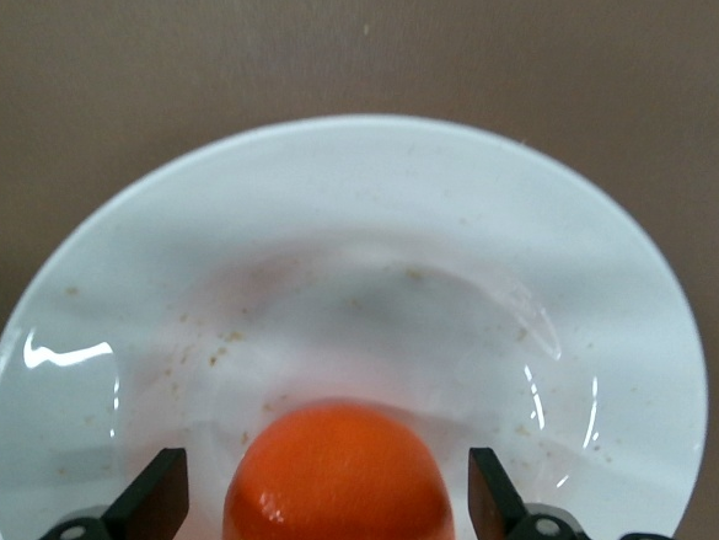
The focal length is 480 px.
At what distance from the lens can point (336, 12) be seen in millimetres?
140

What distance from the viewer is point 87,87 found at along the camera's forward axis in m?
0.140

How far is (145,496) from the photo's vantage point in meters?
0.121

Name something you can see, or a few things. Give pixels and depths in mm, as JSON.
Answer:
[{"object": "orange", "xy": [337, 485], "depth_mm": 129}]

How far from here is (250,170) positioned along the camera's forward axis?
0.419ft

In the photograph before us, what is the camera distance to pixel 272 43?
141mm

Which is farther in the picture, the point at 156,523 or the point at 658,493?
the point at 658,493

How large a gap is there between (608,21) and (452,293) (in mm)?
97

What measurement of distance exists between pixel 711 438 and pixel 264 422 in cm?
18.4

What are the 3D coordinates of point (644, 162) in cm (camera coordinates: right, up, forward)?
(9.7, 3.6, 16.1)

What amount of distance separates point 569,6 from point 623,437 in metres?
0.142

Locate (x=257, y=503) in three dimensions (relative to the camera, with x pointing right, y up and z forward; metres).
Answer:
(-0.028, -0.065, 0.131)

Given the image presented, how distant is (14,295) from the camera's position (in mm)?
155

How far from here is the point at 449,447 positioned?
0.182 meters

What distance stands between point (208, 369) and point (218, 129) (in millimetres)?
78

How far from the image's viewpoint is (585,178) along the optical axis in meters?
0.160
